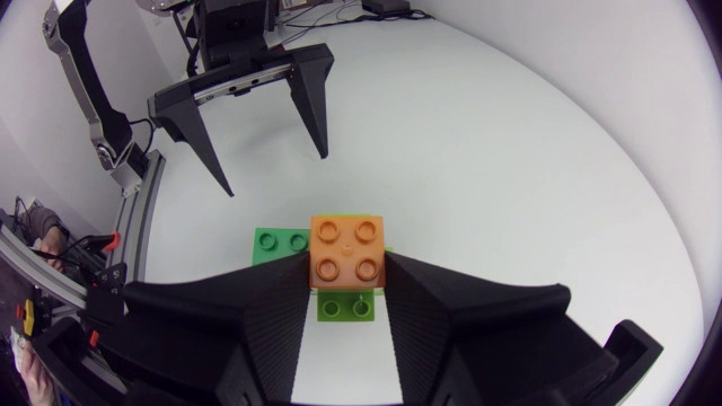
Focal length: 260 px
In this photo, which way must the green brick seen at x=344, y=305 travel vertically to reach the orange brick seen at x=346, y=237: up or down? Answer in JSON.
Answer: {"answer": "up"}
Would the orange brick seen at x=346, y=237 be narrow enough to fit between fingers spread 1.5 centimetres apart? Answer in JSON.
Answer: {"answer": false}
